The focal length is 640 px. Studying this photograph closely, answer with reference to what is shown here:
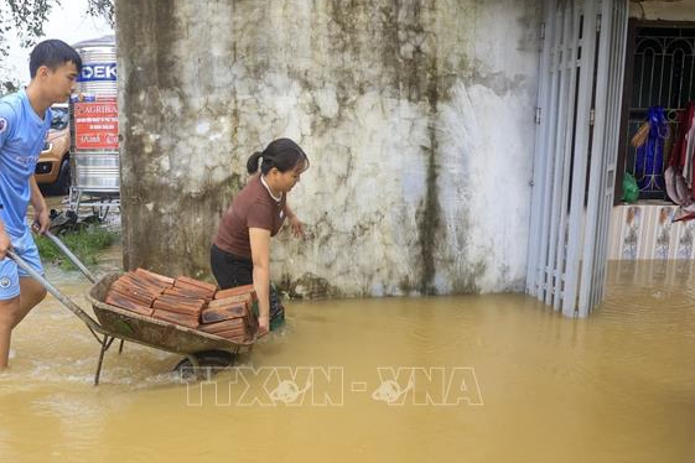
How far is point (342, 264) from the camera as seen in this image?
19.0 feet

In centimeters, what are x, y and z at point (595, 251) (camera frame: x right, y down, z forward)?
(208, 17, 540)

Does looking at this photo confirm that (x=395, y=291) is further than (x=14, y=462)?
Yes

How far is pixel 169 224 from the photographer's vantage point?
552 cm

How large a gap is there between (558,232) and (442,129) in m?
1.34

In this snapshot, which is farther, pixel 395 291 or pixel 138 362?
pixel 395 291

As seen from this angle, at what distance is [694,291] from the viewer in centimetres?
634

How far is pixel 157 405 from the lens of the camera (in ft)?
11.9

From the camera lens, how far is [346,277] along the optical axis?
5828 mm

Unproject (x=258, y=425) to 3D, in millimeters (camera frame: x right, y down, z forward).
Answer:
(-488, 1059, 3492)

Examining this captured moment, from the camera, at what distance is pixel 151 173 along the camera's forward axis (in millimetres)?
5416

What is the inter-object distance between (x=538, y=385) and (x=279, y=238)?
2577 mm

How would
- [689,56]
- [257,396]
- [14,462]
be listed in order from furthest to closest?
[689,56]
[257,396]
[14,462]

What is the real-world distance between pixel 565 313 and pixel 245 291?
9.57 ft

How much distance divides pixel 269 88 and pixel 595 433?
3639mm

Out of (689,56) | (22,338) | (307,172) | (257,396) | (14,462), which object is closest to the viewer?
(14,462)

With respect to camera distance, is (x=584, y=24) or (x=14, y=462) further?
(x=584, y=24)

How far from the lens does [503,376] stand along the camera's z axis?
13.9ft

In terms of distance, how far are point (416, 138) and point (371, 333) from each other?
1833 mm

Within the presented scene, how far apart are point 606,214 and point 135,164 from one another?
13.2 feet

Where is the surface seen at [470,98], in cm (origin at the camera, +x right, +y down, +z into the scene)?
(110, -120, 573)

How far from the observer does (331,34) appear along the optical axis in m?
5.46

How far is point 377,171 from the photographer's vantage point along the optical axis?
5.71 meters
